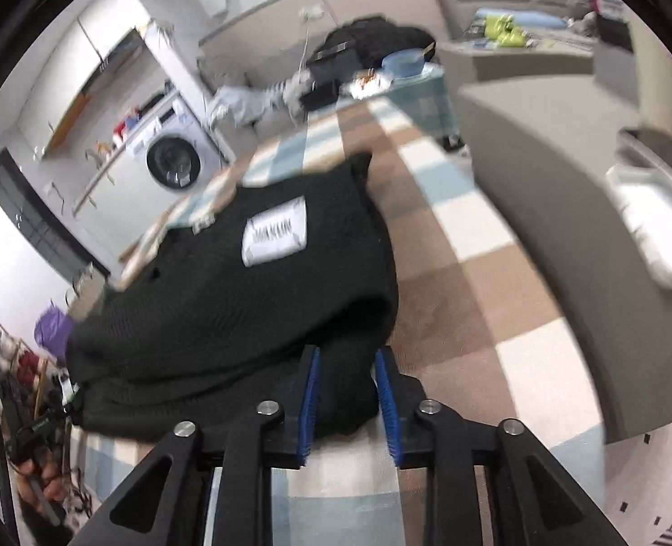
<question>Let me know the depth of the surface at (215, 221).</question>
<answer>38.0cm</answer>
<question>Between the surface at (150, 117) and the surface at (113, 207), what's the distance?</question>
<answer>104.5cm</answer>
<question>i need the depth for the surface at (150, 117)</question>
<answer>146.1cm</answer>
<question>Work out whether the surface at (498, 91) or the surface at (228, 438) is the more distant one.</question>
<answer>the surface at (498, 91)</answer>
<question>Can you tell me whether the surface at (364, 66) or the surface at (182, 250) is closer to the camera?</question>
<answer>the surface at (182, 250)</answer>
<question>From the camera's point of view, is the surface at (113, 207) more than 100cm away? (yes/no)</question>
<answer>yes</answer>
